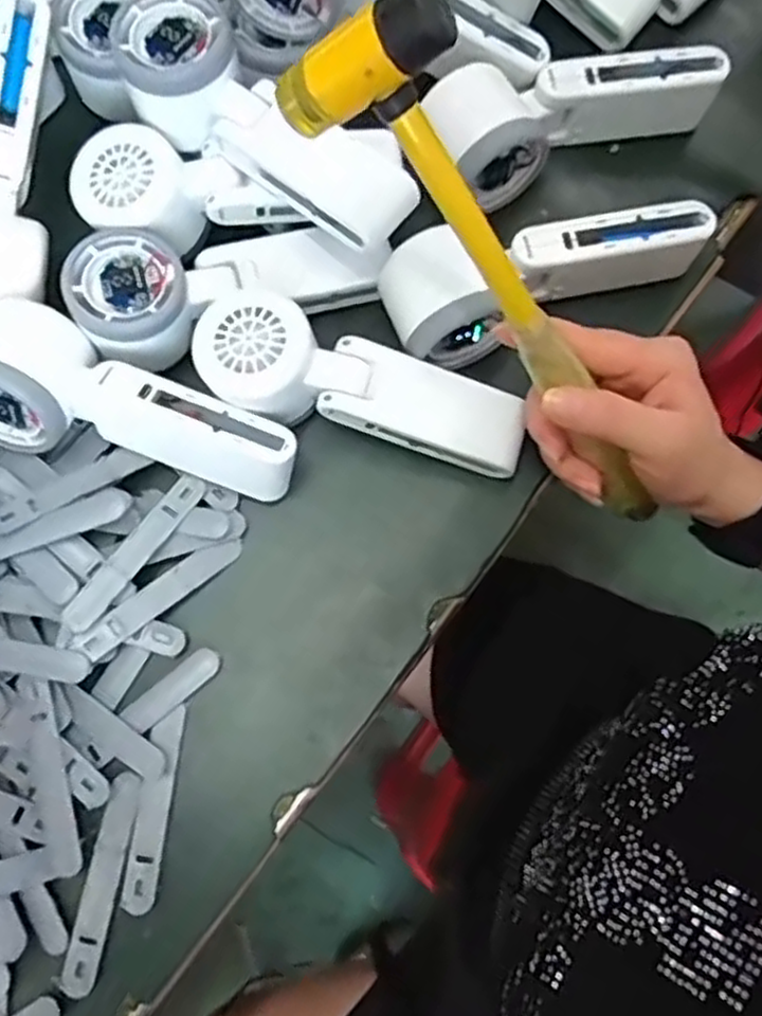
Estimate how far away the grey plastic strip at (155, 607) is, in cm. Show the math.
Edge pixels: (81, 653), (237, 539)
True size ≈ 9.6 cm
Size in pixels = √((237 − 81)² + (653 − 539)²) = 193 px
Focal length ≈ 760 px
Depth = focal length × true size ÷ size in pixels = 760 × 9.6 ÷ 193 = 37.8 cm
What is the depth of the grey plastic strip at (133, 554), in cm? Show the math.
Edge pixels: (197, 479), (67, 631)
True size ≈ 10.0 cm
Size in pixels = √((197 − 67)² + (631 − 479)²) = 200 px
Depth = focal length × true size ÷ size in pixels = 760 × 10.0 ÷ 200 = 38.0 cm
